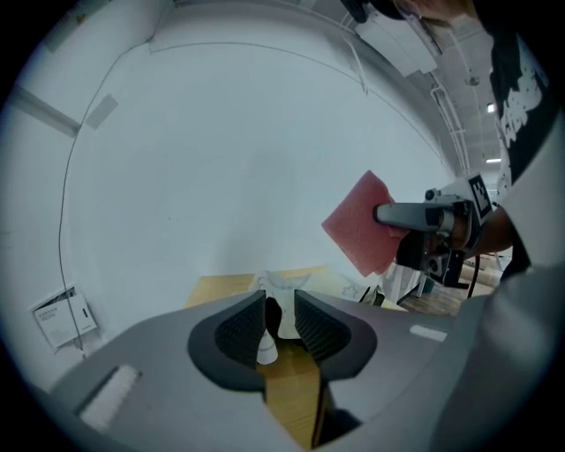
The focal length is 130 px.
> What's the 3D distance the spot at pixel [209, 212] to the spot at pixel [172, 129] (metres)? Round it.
0.41
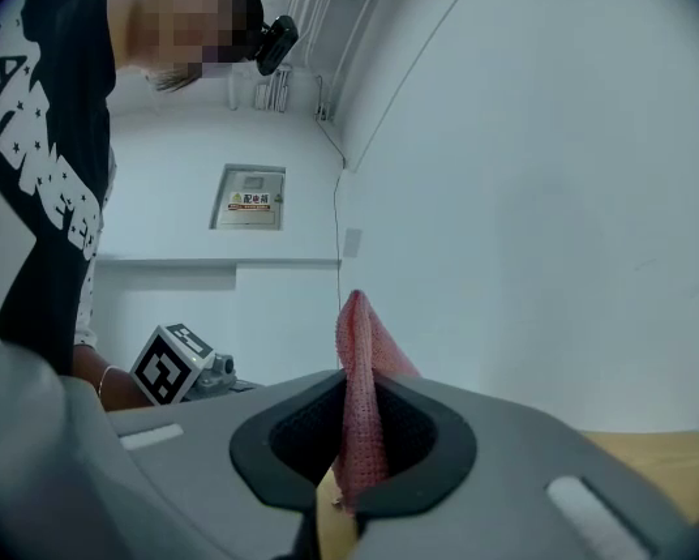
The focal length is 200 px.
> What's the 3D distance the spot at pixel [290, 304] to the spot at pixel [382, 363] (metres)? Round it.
1.11
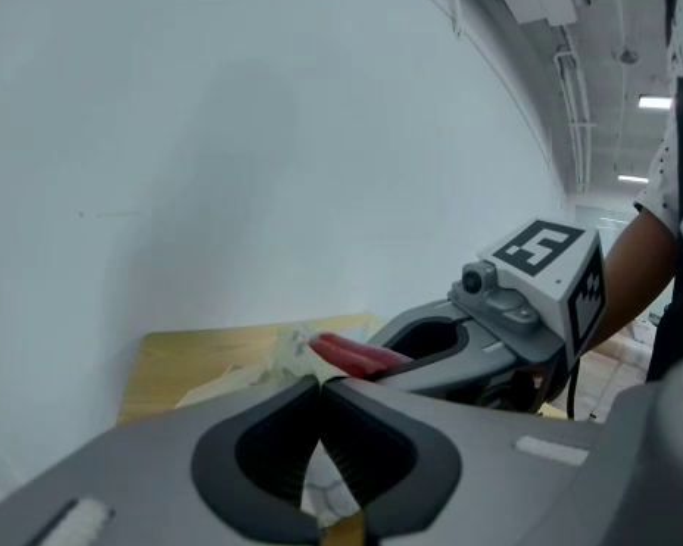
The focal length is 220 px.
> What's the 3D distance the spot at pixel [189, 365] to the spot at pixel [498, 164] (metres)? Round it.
1.55
